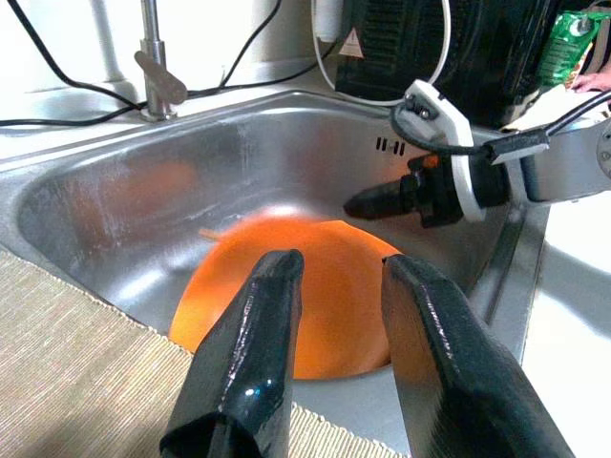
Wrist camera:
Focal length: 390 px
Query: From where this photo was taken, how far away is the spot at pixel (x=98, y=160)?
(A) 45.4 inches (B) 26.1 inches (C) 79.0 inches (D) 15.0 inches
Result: D
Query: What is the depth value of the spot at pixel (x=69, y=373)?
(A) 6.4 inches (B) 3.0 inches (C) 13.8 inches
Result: A
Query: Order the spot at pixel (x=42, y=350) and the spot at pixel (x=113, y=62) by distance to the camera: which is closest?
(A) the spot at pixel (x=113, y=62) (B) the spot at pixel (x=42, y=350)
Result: B
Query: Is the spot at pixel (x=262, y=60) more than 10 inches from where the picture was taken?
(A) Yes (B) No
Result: A
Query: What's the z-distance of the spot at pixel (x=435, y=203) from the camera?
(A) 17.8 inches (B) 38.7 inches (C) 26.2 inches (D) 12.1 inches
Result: D
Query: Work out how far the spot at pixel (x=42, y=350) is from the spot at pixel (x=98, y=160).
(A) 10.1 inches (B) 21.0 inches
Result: A
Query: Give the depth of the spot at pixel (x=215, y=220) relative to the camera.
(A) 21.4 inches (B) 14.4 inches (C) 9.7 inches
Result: A
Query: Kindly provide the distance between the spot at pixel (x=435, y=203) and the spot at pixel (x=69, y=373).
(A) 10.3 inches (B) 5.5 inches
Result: A
